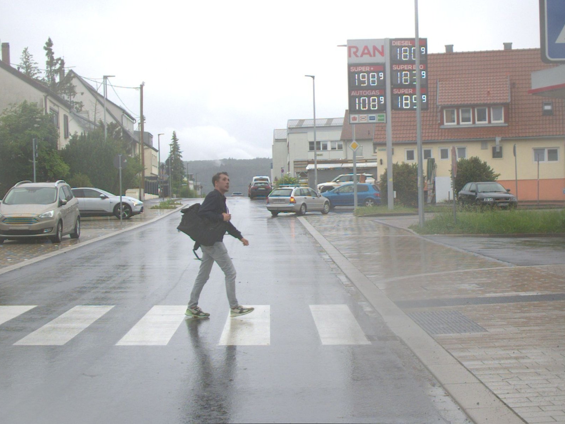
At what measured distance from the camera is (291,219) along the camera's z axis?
58.5m

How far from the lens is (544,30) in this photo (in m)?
8.55

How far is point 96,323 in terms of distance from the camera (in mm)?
13619

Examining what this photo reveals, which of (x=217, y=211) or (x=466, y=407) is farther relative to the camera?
(x=217, y=211)

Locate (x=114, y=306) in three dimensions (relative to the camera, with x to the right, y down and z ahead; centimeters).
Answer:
(-215, 121, 1556)

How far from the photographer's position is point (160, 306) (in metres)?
15.4

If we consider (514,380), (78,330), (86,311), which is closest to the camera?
(514,380)

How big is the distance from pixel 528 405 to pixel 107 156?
63763 millimetres

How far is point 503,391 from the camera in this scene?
8781mm

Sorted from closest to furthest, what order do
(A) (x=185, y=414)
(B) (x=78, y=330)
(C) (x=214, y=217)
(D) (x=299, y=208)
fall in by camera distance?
(A) (x=185, y=414) → (B) (x=78, y=330) → (C) (x=214, y=217) → (D) (x=299, y=208)

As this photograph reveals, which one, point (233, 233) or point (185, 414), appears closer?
point (185, 414)

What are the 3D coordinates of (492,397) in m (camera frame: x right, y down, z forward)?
(1.50, 1.32, 8.65)

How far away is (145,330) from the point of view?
1317cm

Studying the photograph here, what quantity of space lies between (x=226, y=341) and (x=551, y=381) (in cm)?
587

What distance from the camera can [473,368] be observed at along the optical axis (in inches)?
394

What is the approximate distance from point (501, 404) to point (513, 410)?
0.33m

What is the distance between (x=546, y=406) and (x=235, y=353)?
6265mm

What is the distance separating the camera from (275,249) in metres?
58.5

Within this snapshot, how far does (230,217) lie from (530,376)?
5.54 meters

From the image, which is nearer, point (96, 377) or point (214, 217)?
point (96, 377)

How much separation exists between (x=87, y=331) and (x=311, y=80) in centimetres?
528

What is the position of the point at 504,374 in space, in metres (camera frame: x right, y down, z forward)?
(1.66, 1.20, 9.01)

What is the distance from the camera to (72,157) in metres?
70.6
